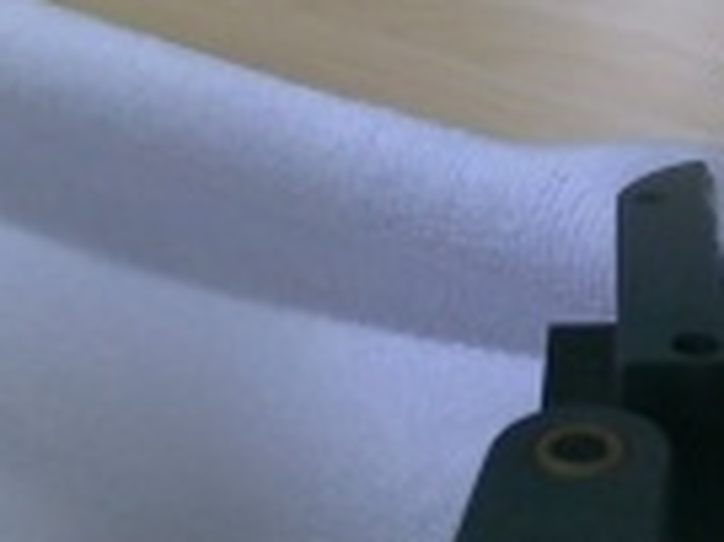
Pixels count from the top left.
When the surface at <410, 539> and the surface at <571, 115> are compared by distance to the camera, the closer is the surface at <410, 539>.
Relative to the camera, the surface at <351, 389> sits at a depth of 6.9 inches.
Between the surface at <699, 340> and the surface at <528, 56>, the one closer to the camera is the surface at <699, 340>.
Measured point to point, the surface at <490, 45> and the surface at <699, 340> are 13.1 inches apart.
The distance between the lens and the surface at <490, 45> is 15.7 inches.
